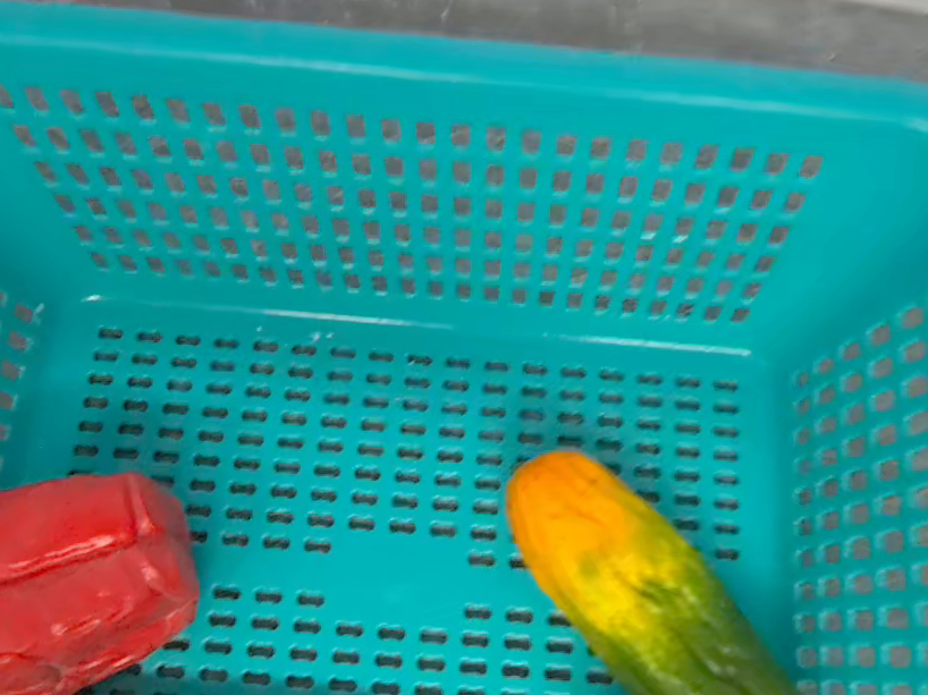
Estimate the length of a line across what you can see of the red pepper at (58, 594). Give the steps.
Real size ≈ 6.1 cm
Endpoints: (35, 484), (79, 689)
Size in the image = √((79 - 35)² + (689 - 484)²) = 210 px
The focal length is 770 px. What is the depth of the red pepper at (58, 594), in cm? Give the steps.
Distance = focal length × real size / size in the image = 770 × 6.1 / 210 = 22.4 cm
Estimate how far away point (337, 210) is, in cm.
25.9
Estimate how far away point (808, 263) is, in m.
0.264
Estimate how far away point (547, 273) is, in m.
0.283
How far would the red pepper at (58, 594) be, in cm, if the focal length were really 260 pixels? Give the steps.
Distance = focal length × real size / size in the image = 260 × 6.1 / 210 = 7.6 cm
